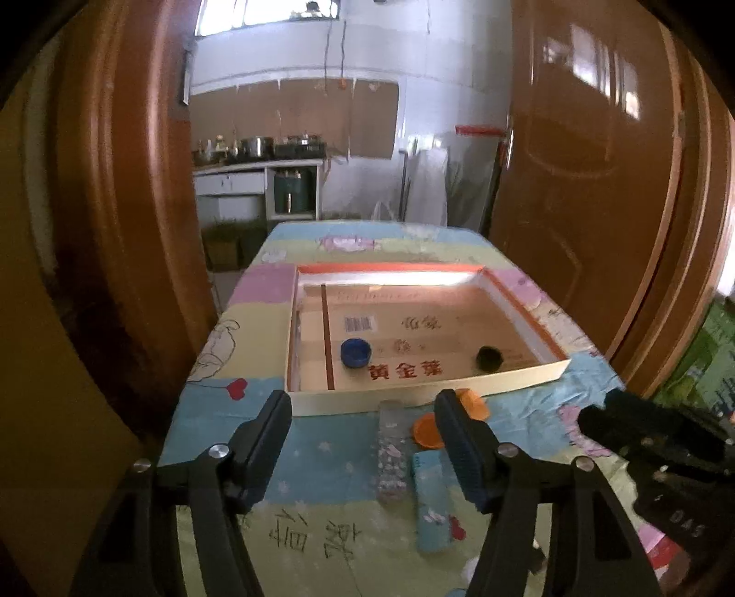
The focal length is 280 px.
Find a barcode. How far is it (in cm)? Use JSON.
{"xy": [353, 324], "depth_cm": 32.3}
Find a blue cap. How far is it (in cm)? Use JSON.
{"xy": [356, 351], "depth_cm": 27.5}
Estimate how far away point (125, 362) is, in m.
0.169
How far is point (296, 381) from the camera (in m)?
0.251
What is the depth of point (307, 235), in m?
0.596
